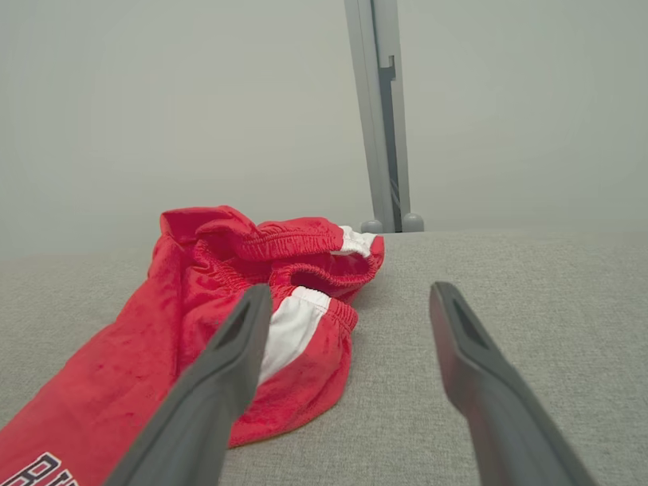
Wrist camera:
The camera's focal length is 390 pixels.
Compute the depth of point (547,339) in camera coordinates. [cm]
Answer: 24 centimeters.
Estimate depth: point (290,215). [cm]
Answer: 77 centimeters.
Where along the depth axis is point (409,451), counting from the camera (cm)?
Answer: 19 centimeters.
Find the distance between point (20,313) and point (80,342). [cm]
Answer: 12 centimeters.
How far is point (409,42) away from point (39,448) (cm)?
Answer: 62 centimeters.
